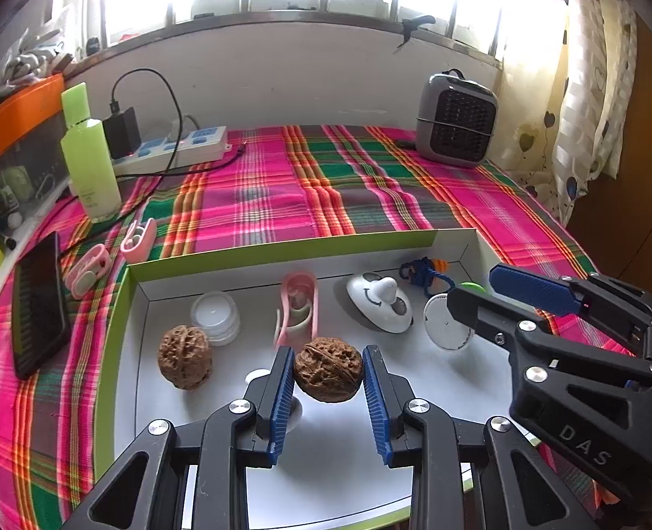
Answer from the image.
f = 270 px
The pink clip near (299, 307) is how far from the camera in metres? Leave out the unit.
0.149
depth of point (97, 278)
Report lengths in metres. Leave out the unit.
0.166
What's the z-distance of the white smiley-face gadget near (378, 302) from the camera in metres? Leave out the unit.
0.146
In this picture, how far from the camera is the power strip near (181, 148) in metres? Leave out the unit.
0.290
Depth of the plaid-covered counter near (372, 182) from the viewer in metres? Leave out the unit.
0.285
What distance is the walnut near (184, 355) from the camera at in metres? Leave out the unit.
0.110
